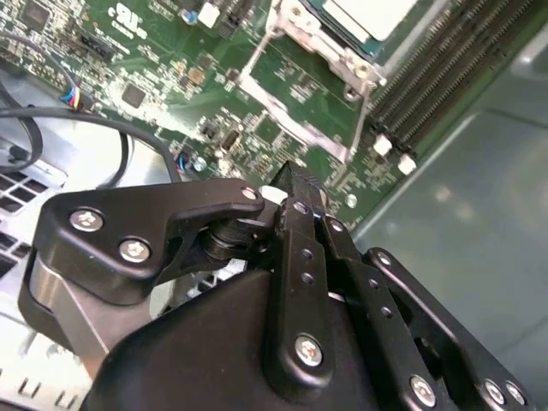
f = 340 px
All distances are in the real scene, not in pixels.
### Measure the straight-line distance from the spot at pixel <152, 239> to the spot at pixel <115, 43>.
15.2 centimeters.

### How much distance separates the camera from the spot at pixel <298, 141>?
21.0 centimeters.

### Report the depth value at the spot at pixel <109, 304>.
7.0 centimeters.

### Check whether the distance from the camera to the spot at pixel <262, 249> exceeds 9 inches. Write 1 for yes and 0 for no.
0

